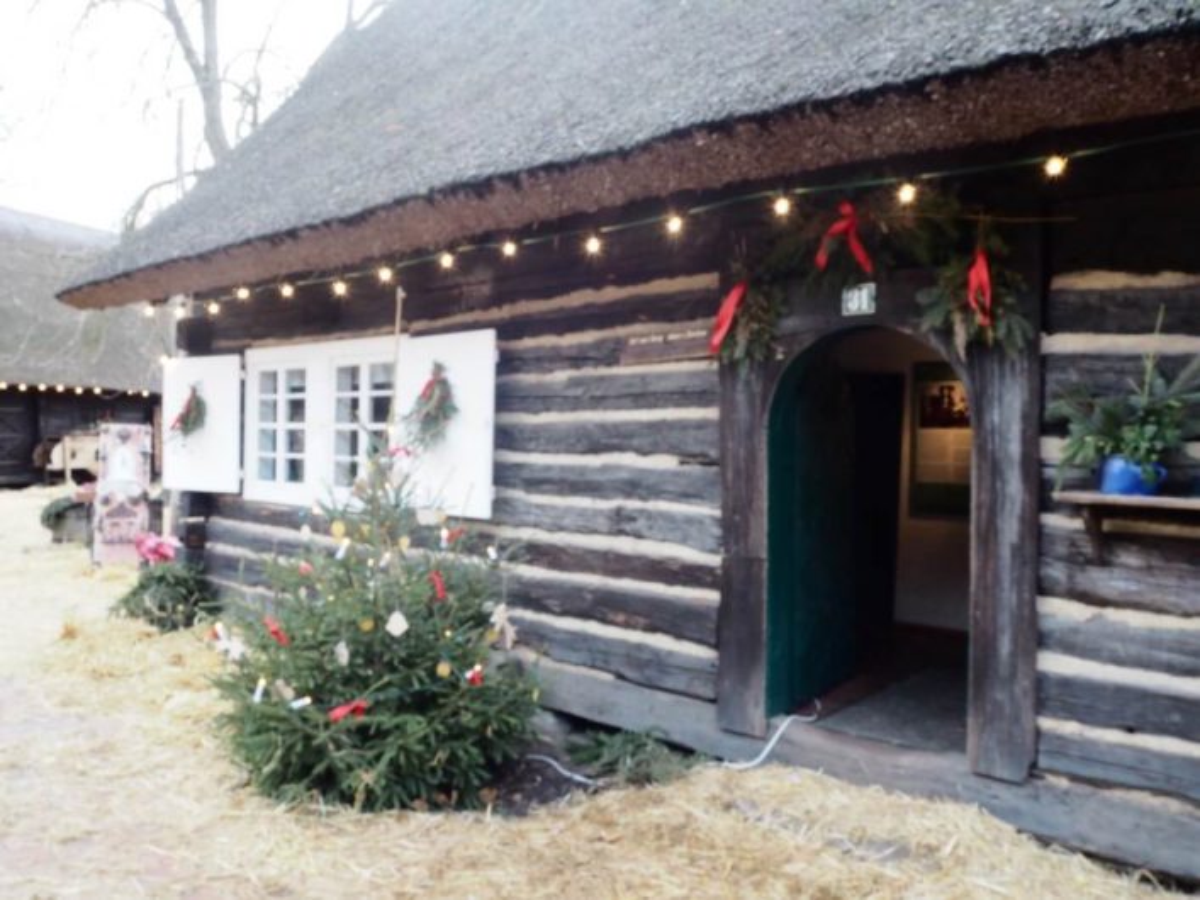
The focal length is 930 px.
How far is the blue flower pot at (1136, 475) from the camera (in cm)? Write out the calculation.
Opposite edges: (1101, 469), (1165, 478)
Actual span ~ 21.5 cm
Span in pixels = sqrt((1165 - 1101)**2 + (478 - 469)**2) = 65 px
Depth = focal length * actual span / span in pixels = 930 * 21.5 / 65 = 307.6 cm
